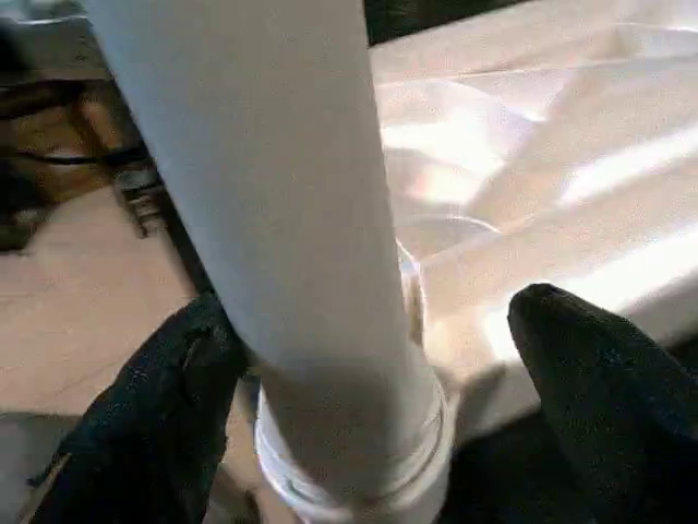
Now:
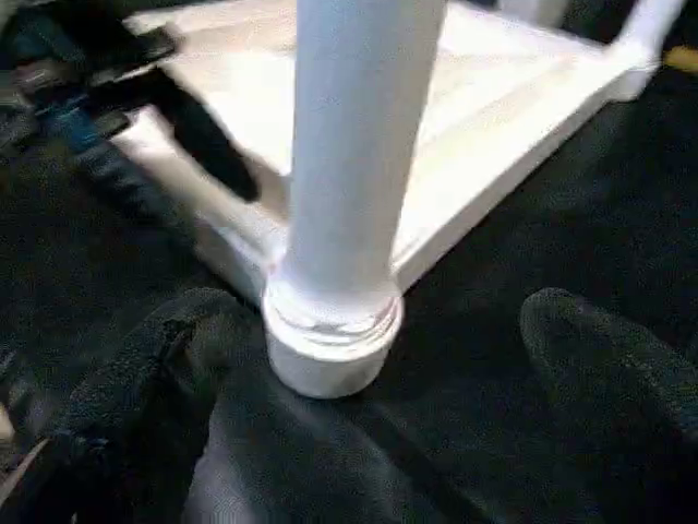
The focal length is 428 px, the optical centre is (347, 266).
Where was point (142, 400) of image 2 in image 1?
on the gripper
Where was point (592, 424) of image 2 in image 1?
on the gripper
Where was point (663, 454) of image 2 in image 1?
on the gripper
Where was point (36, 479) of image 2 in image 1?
on the gripper
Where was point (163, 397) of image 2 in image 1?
on the gripper
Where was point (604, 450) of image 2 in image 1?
on the gripper
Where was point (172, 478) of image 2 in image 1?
on the gripper
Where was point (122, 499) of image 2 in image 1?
on the gripper
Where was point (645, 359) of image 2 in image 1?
on the gripper
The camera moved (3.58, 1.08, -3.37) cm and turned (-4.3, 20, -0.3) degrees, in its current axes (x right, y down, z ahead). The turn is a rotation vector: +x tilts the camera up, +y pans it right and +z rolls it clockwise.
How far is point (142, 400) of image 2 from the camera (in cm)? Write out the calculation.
Same point in image 1: it moves with the camera, so can't triangulate
Depth ≈ 6.2 cm
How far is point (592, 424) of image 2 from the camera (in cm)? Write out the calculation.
Same point in image 1: it moves with the camera, so can't triangulate
Depth ≈ 7.3 cm
